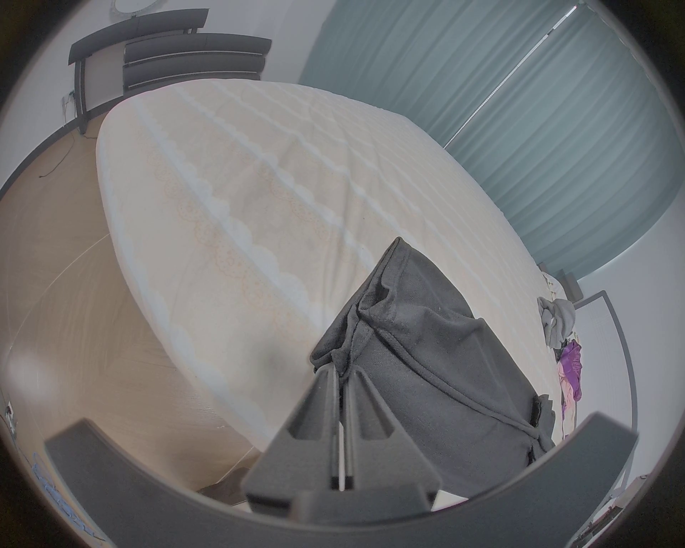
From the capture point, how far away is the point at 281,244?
0.443 ft

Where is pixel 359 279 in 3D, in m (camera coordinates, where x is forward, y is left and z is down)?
(0.152, -0.015, 0.005)

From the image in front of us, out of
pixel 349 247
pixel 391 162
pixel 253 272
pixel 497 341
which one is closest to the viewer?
pixel 253 272

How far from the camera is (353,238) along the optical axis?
0.564 ft

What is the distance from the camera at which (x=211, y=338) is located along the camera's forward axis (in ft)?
0.294

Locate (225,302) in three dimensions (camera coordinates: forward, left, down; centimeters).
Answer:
(10.1, 7.1, 1.7)

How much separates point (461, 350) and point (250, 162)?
28.6cm

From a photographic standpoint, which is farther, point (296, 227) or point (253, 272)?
point (296, 227)

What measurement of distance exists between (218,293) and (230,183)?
0.100 m

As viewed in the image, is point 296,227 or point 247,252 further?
point 296,227

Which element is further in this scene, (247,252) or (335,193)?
(335,193)

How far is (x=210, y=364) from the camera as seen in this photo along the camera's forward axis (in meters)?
0.085

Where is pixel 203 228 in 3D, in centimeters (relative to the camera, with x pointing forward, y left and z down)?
(11.2, 9.8, -3.3)

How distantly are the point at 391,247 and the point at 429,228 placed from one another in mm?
111

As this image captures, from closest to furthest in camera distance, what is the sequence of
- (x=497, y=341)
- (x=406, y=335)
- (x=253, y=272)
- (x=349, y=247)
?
(x=253, y=272), (x=406, y=335), (x=349, y=247), (x=497, y=341)

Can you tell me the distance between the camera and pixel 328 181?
0.196m

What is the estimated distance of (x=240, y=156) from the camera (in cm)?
15.5

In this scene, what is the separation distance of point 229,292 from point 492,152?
1.713m

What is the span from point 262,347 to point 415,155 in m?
0.560

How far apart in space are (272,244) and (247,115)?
0.235 meters

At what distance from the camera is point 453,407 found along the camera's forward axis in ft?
0.429

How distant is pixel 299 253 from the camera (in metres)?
0.138

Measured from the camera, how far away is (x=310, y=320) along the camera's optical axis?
0.120m
